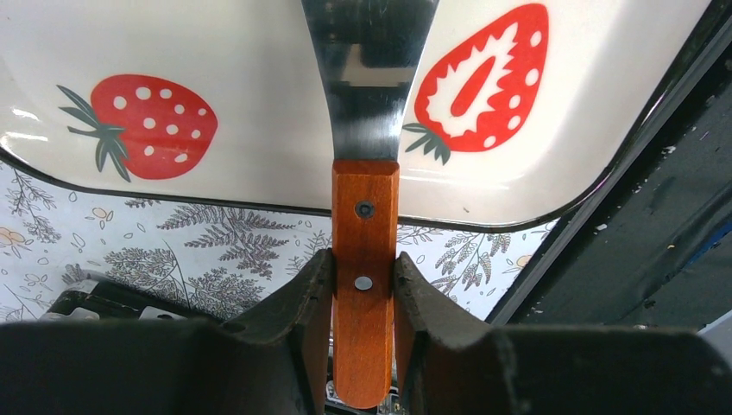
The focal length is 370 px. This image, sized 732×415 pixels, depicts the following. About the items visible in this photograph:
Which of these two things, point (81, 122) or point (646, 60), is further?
point (81, 122)

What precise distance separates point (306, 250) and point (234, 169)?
6.7cm

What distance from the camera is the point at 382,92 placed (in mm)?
124

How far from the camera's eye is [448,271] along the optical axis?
0.732 feet

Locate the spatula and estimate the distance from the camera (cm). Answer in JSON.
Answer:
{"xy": [366, 95], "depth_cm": 12.5}

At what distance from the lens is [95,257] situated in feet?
0.736

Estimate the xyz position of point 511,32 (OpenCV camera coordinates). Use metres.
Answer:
(0.051, -0.063, 0.130)

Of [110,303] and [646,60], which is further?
[110,303]

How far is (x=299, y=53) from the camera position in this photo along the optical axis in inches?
5.40

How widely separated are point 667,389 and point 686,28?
5.41 inches

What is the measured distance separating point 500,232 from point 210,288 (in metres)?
0.184

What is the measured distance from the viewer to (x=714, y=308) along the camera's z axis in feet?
0.770

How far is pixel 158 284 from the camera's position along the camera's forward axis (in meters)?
0.241

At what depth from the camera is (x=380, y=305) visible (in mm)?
140

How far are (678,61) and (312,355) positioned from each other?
0.145 m

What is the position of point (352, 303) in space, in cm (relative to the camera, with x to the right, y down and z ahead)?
(-0.6, 3.5, 14.0)

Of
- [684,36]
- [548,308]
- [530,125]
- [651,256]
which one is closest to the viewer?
[684,36]

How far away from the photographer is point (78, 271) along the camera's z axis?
234 millimetres
